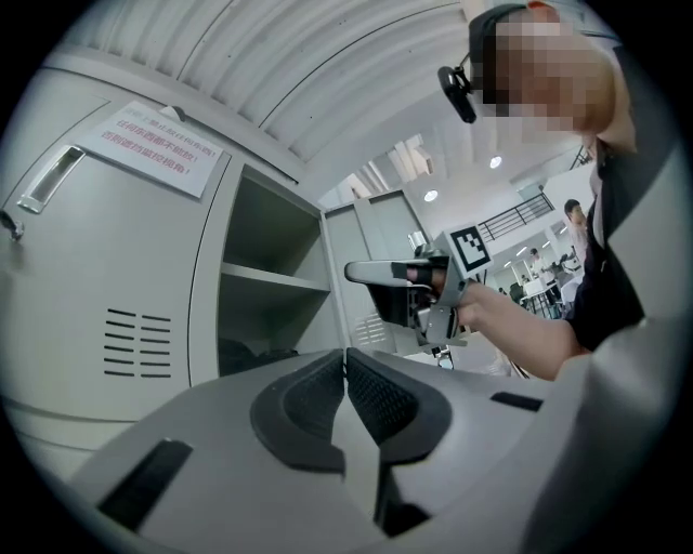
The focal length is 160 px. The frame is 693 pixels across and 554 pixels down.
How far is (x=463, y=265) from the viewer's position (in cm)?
16.8

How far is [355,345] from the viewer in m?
0.340

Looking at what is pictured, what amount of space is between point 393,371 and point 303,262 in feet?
1.669

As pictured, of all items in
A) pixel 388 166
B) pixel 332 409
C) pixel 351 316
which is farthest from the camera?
pixel 388 166

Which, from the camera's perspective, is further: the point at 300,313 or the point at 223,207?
the point at 300,313

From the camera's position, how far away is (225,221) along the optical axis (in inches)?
8.18

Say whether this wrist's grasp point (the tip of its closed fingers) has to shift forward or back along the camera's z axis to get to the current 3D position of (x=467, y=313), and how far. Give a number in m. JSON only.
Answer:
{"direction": "forward", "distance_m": 0.074}

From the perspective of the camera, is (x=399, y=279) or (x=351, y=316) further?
(x=351, y=316)

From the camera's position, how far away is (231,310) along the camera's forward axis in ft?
1.325

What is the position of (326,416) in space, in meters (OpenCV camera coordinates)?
(-0.013, 0.090, 0.083)

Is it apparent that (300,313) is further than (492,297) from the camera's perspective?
Yes

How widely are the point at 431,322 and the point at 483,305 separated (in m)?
0.077

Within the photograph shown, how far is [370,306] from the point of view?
0.360 meters

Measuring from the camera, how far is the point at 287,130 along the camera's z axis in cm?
102.6

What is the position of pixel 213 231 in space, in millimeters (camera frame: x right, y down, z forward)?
(-184, -59, 187)

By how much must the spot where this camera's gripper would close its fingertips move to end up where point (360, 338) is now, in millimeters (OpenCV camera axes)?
(22, 89, 233)

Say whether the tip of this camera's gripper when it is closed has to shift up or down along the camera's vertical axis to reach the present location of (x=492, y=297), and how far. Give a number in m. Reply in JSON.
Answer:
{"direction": "up", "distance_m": 0.022}

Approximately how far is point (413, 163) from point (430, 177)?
90.5cm

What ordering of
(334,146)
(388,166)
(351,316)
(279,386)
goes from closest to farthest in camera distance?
(279,386)
(351,316)
(334,146)
(388,166)

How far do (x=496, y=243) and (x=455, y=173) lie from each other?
3.335m

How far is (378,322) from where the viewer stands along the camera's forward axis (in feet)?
1.125

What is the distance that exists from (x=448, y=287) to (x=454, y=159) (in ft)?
20.535

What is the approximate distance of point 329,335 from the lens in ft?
1.404

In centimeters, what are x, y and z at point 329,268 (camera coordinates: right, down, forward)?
(-4.2, -1.2, 41.2)

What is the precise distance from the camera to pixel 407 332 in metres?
0.316

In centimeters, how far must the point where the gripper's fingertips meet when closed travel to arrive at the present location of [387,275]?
10.8

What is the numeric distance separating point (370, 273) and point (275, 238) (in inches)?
17.11
